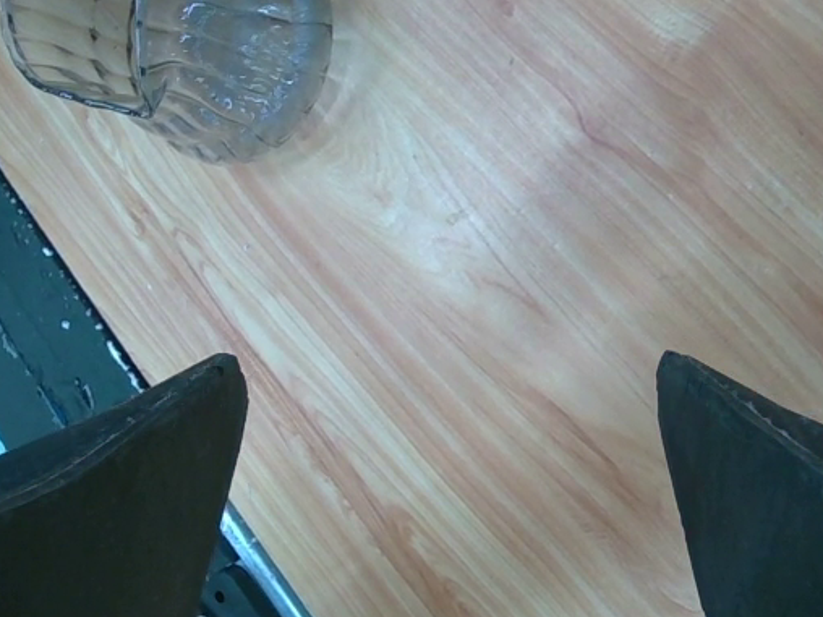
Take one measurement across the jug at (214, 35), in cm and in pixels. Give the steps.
Actual span ≈ 12.0 cm
Endpoints: (4, 35), (331, 35)
Span in pixels = 331 - 4 = 327 px
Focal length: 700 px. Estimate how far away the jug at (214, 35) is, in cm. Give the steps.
Distance from the camera = focal length × actual span / span in pixels = 700 × 12.0 / 327 = 25.7 cm
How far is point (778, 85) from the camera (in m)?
0.23
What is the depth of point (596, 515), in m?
0.26
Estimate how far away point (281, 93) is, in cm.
28.0
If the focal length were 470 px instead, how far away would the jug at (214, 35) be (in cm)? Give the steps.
Distance from the camera = focal length × actual span / span in pixels = 470 × 12.0 / 327 = 17.2 cm
